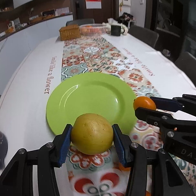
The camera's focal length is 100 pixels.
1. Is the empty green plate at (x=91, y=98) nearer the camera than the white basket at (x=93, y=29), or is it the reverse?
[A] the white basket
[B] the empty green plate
[B] the empty green plate
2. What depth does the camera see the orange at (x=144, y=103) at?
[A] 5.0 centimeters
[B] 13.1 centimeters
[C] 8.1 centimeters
[B] 13.1 centimeters
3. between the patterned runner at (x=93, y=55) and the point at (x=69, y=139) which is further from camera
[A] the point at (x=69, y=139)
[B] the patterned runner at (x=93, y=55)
[B] the patterned runner at (x=93, y=55)
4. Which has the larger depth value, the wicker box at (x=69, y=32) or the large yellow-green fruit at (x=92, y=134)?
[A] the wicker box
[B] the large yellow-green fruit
[A] the wicker box
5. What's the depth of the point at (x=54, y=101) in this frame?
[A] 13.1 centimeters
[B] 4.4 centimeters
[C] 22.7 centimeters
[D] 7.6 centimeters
[C] 22.7 centimeters
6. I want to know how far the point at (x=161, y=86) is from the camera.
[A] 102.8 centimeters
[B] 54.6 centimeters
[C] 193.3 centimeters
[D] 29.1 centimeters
[D] 29.1 centimeters
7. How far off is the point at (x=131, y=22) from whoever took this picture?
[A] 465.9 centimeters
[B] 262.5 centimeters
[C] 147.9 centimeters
[C] 147.9 centimeters
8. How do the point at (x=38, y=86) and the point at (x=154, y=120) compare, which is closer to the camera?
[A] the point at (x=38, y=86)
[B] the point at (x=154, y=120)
[B] the point at (x=154, y=120)
